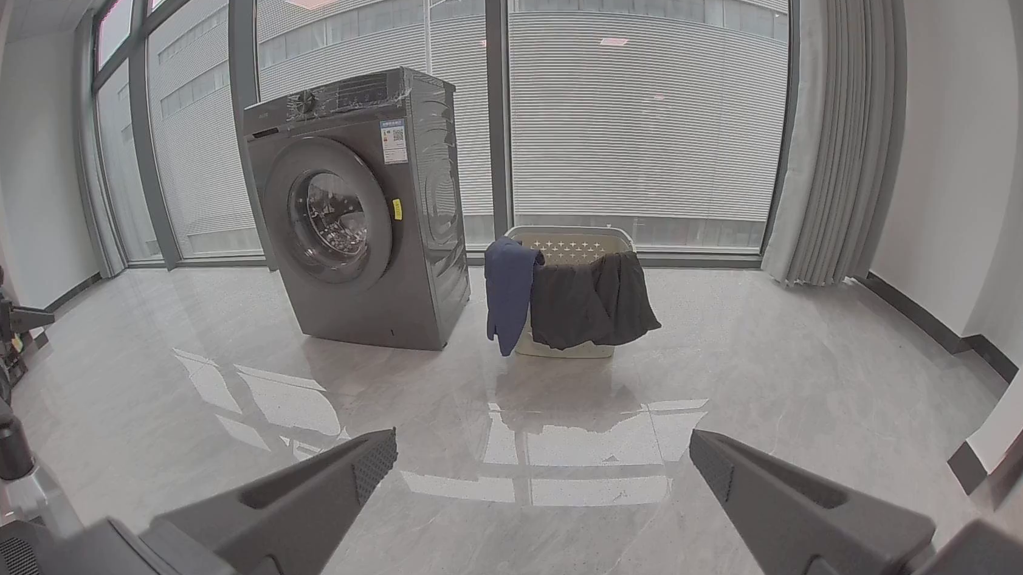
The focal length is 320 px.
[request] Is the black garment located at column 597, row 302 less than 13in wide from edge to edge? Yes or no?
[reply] Yes
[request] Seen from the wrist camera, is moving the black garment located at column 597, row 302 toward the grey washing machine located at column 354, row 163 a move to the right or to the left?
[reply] left
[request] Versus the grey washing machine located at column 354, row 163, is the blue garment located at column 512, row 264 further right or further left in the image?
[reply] right
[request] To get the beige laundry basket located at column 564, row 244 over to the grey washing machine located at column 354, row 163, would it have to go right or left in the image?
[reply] left
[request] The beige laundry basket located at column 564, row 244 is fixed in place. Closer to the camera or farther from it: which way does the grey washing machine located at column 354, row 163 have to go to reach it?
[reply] farther
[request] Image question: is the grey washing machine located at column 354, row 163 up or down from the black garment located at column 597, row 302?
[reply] up
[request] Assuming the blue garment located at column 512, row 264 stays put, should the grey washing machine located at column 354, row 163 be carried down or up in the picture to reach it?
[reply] down
